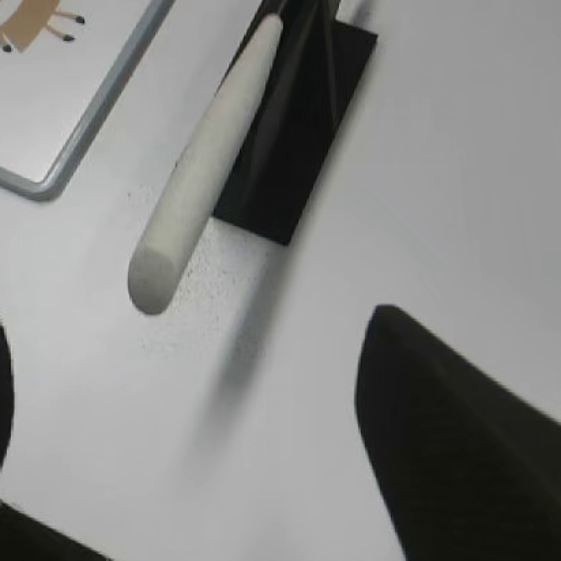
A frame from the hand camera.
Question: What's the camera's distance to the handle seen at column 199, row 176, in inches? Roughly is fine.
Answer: 9 in

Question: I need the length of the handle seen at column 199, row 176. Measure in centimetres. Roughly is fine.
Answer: 13 cm

